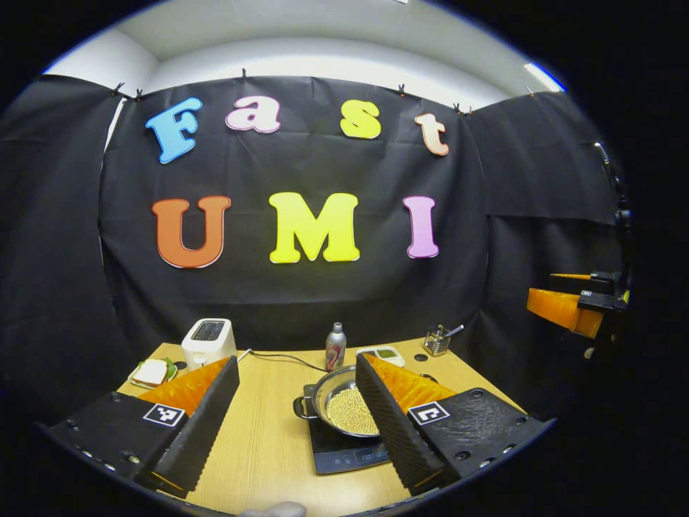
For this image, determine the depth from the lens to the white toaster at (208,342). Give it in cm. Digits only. 47.6
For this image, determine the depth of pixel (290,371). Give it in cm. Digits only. 60.7
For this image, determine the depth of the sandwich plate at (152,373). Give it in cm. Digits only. 39.0
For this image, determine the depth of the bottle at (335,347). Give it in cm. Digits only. 59.8
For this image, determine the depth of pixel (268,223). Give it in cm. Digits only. 76.0
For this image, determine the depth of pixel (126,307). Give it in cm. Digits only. 58.3
